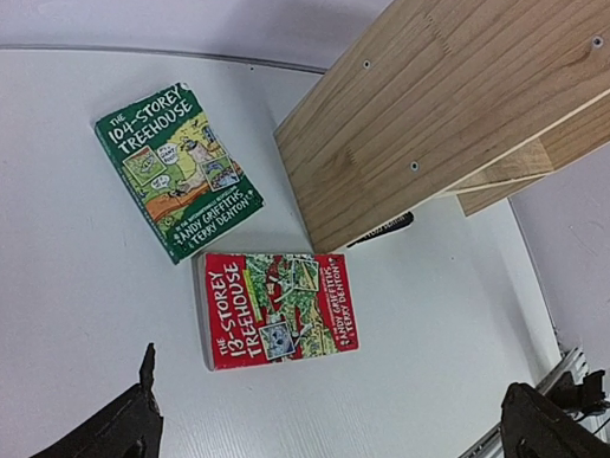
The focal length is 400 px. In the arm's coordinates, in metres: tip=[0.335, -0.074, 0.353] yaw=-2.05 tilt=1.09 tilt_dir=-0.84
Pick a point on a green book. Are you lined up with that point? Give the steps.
Green book: at (183, 179)
Spot straight below the gripper: (138, 403)
Gap right in the picture ≈ 0.002 m
Gap up in the picture ≈ 0.255 m
Picture right, in the arm's axes = (cos(yaw), sin(yaw)) = (cos(-2.05), sin(-2.05)) = (-0.461, -0.887)
Picture up, in the arm's axes = (-sin(yaw), cos(yaw)) = (0.887, -0.461)
Move = gap right · picture right + gap up · picture up = 0.002 · (-0.461, -0.887) + 0.255 · (0.887, -0.461) = (0.225, -0.119) m
New position = tip + move = (0.335, -0.074) + (0.225, -0.119) = (0.560, -0.193) m
Distance to move = √(0.225² + (-0.119)²) = 0.255 m
Lined up (within 0.02 m)? 0.255 ≥ 0.02, so no
